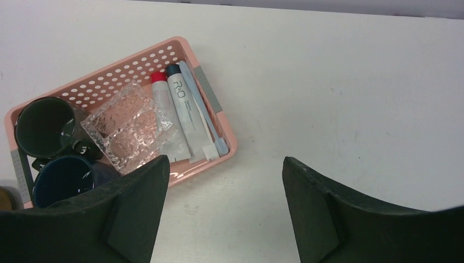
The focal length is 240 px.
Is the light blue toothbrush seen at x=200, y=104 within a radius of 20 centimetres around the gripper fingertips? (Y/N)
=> N
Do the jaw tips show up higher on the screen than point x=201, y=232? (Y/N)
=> Y
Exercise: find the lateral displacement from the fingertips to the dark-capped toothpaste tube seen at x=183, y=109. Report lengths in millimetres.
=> 75 millimetres to the left
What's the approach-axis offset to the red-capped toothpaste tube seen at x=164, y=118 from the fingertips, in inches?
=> about 6.0 inches
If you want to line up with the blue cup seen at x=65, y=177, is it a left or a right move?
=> left
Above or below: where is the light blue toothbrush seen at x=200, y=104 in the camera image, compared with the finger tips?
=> above
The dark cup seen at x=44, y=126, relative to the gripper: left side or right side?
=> left
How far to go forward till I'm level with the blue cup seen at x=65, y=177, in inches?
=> about 3.6 inches
